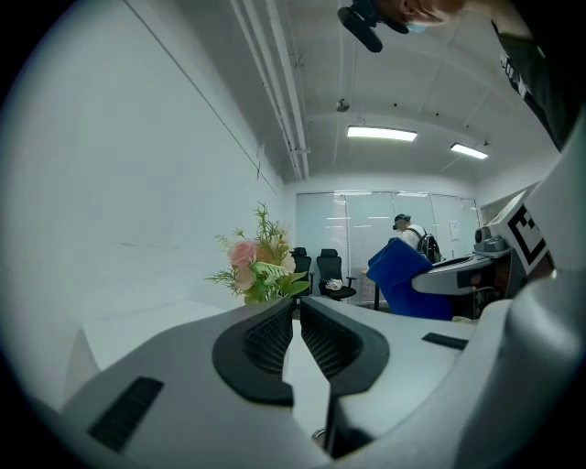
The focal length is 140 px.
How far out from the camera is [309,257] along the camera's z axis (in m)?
2.531

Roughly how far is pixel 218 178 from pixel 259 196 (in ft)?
2.571

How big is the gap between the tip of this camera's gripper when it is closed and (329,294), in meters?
2.197

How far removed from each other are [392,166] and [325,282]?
2896 millimetres

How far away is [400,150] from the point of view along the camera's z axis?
254.2cm

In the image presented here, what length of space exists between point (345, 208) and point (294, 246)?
1300mm

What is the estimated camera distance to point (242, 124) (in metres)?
1.214

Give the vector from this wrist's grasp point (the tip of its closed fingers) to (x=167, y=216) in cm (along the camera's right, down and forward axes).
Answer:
(-66.2, -13.0, 45.6)

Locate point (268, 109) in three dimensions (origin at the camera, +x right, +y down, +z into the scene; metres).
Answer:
(-0.419, -2.011, 1.828)

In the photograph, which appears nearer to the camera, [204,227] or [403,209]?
[204,227]

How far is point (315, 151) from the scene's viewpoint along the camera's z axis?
9.447ft

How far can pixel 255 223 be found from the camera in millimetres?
1594

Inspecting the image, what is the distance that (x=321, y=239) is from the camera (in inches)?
106.49

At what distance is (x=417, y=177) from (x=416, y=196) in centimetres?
50.5

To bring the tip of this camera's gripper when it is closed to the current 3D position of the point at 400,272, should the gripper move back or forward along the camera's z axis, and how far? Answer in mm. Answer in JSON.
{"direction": "forward", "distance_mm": 51}

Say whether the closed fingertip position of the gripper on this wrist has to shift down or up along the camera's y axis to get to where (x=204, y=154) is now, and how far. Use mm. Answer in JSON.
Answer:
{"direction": "up", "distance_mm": 589}

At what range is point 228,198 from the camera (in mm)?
1104

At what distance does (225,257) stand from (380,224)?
2.747m

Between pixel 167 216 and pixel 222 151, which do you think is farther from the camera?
pixel 222 151

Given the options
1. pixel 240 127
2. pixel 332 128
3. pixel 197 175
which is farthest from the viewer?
pixel 332 128

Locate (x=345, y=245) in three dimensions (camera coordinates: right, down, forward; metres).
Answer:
(1.006, 0.283, 2.609)

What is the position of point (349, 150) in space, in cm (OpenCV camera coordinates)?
(122.3, -180.0, 271.0)

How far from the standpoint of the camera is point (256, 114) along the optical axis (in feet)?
4.933

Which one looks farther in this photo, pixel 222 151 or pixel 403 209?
pixel 403 209

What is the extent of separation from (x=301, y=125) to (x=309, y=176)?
1355 millimetres

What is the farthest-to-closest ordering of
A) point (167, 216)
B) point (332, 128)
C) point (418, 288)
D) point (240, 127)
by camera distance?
point (332, 128)
point (240, 127)
point (167, 216)
point (418, 288)

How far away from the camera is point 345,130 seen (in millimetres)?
2256
